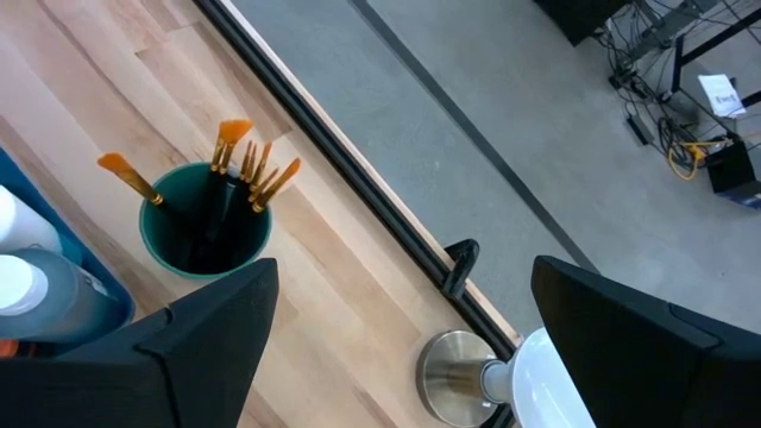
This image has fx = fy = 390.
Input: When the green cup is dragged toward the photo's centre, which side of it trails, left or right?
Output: left
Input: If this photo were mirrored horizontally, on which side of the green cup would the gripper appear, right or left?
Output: left
